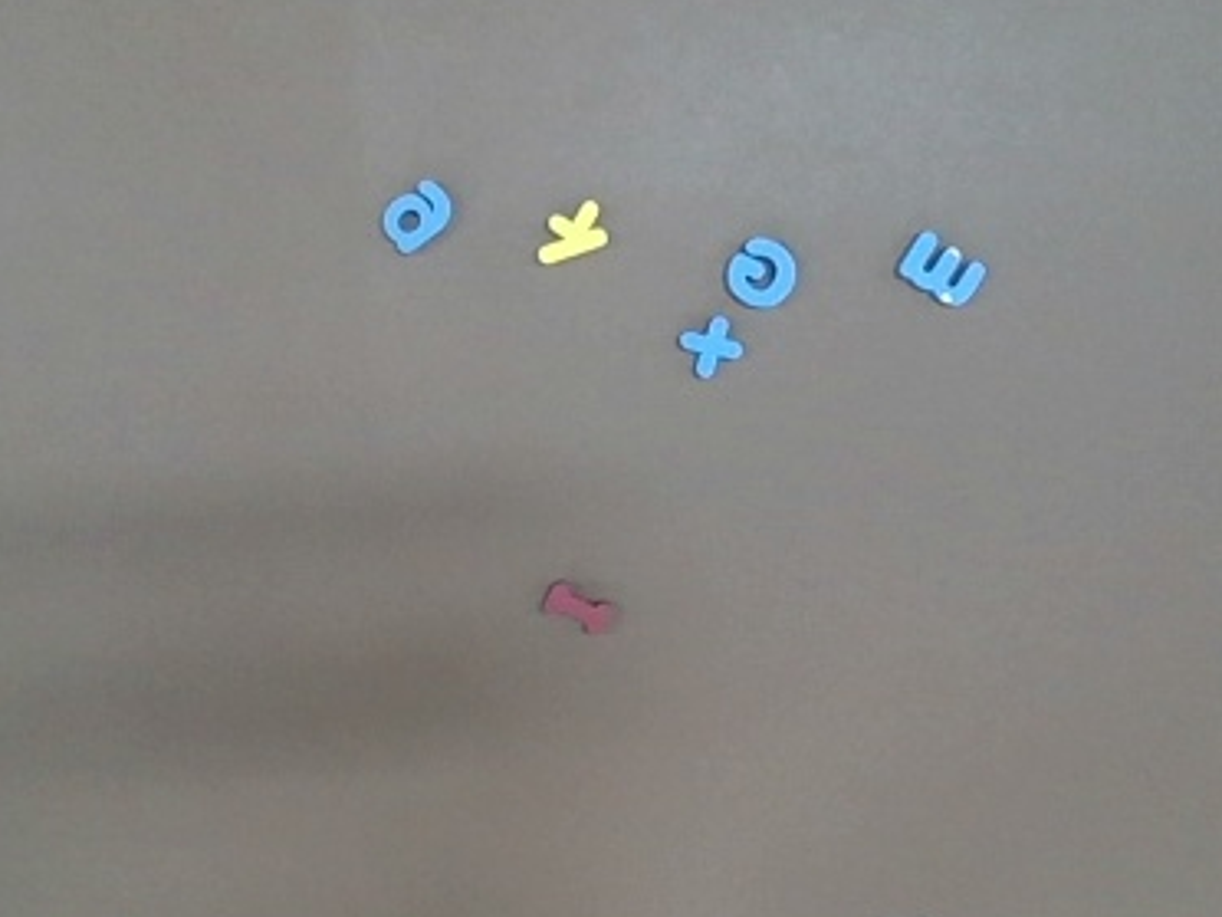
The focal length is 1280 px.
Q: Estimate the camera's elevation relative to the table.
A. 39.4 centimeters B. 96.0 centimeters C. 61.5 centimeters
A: C. 61.5 centimeters
